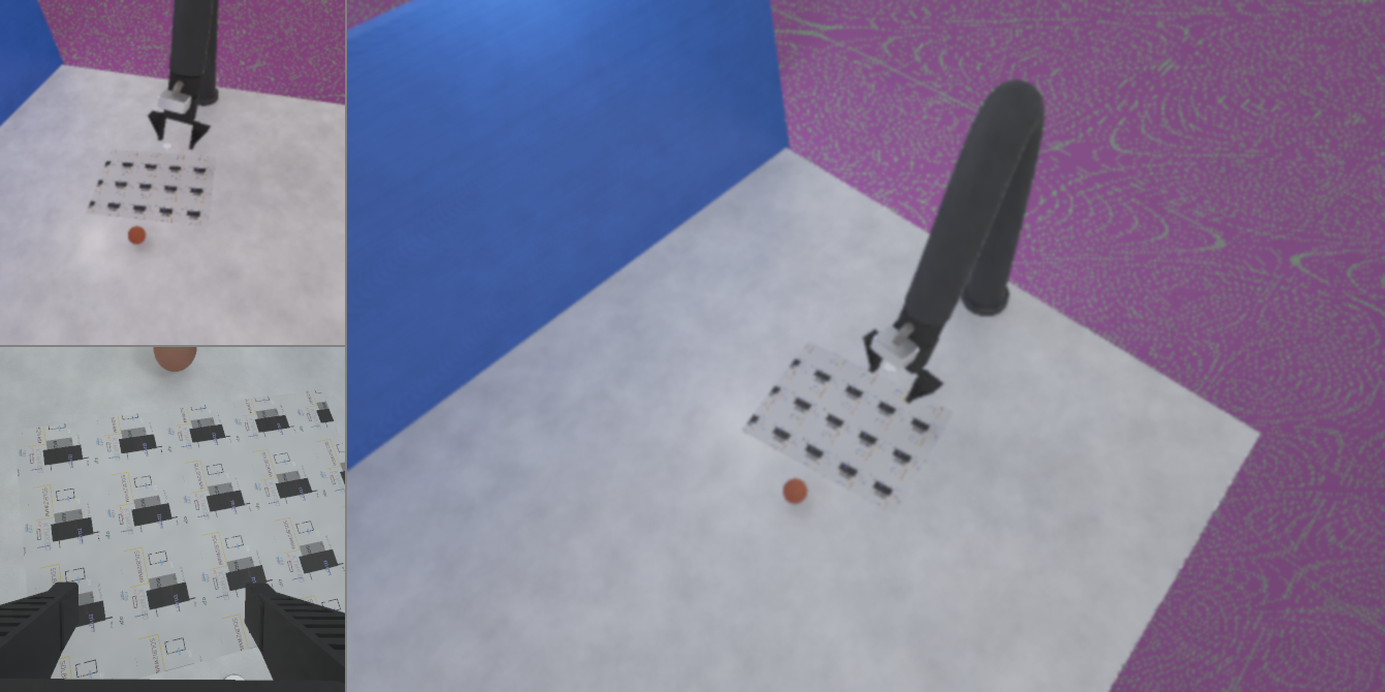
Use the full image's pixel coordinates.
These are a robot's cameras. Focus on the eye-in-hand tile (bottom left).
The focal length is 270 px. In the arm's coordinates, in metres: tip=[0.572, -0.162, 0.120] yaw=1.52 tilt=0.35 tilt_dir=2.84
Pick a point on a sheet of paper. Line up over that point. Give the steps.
Sheet of paper: at (194, 528)
Spot straight below the gripper: (149, 585)
Error right in the picture ≈ 0.037 m
Error up in the picture ≈ 0.045 m
Picture right, in the arm's axes = (cos(yaw), sin(yaw)) = (cos(1.52), sin(1.52)) = (0.051, 0.999)
Picture up, in the arm's axes = (-sin(yaw), cos(yaw)) = (-0.999, 0.051)
Move = error right · picture right + error up · picture up = 0.037 · (0.051, 0.999) + 0.045 · (-0.999, 0.051) = (-0.043, 0.039) m
Goal = tip + move = (0.572, -0.162) + (-0.043, 0.039) = (0.529, -0.123) m
Distance to move = √((-0.043)² + 0.039²) = 0.058 m
Already lined up (within 0.02 m)? 0.058 ≥ 0.02, so no
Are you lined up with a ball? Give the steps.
Ball: at (174, 347)
Spot straight below the gripper: (149, 585)
Error right in the picture ≈ 0.017 m
Error up in the picture ≈ 0.194 m
Picture right, in the arm's axes = (cos(yaw), sin(yaw)) = (cos(1.52), sin(1.52)) = (0.051, 0.999)
Picture up, in the arm's axes = (-sin(yaw), cos(yaw)) = (-0.999, 0.051)
Move = error right · picture right + error up · picture up = 0.017 · (0.051, 0.999) + 0.194 · (-0.999, 0.051) = (-0.193, 0.027) m
Goal = tip + move = (0.572, -0.162) + (-0.193, 0.027) = (0.379, -0.135) m
Distance to move = √((-0.193)² + 0.027²) = 0.195 m
Lined up (within 0.02 m)? 0.195 ≥ 0.02, so no
